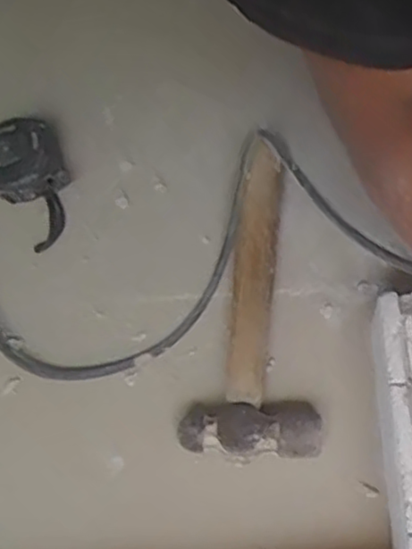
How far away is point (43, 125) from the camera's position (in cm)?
60.7

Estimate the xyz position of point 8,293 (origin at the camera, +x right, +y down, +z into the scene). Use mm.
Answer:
(-150, 15, 558)

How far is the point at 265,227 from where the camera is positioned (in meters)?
0.550

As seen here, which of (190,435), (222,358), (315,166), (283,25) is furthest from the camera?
(315,166)

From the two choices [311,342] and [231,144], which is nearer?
[311,342]

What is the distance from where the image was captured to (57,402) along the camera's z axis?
52.2 centimetres

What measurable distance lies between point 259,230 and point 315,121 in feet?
0.395

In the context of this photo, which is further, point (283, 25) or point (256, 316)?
point (256, 316)

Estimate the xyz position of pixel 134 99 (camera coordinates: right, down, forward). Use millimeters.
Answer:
(-61, -152, 648)

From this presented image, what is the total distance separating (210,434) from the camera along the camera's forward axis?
1.568 ft

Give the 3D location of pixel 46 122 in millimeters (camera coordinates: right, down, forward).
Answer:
(-133, -126, 625)

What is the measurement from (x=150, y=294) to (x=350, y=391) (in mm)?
167

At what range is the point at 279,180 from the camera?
22.50 inches

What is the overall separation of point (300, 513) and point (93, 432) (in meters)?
0.157

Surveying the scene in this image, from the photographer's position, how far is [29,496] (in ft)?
1.633

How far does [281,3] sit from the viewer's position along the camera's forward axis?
12.47 inches

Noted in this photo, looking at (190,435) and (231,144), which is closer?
(190,435)

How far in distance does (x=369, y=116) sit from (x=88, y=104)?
1.150ft

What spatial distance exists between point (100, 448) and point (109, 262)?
0.146 m

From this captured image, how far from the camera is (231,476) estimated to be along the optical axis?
48.9cm

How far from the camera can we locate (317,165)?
1.929 feet

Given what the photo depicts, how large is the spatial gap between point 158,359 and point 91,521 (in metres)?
0.123

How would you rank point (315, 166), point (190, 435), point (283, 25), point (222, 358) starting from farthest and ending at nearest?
1. point (315, 166)
2. point (222, 358)
3. point (190, 435)
4. point (283, 25)
